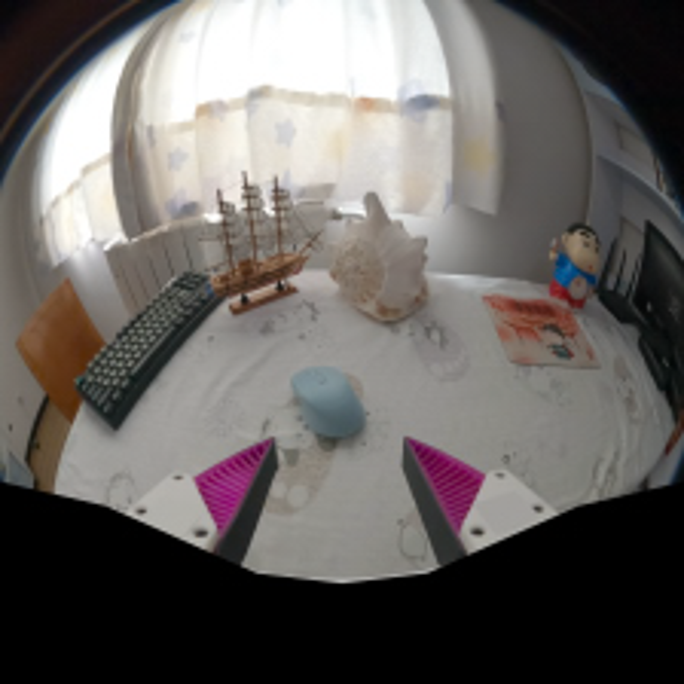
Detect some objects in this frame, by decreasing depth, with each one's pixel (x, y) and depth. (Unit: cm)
wooden model ship: [264, 251], 41.8 cm
black keyboard: [193, 300], 41.4 cm
red illustrated booklet: [529, 331], 40.6 cm
white conch shell: [377, 264], 39.8 cm
blue computer mouse: [331, 407], 26.7 cm

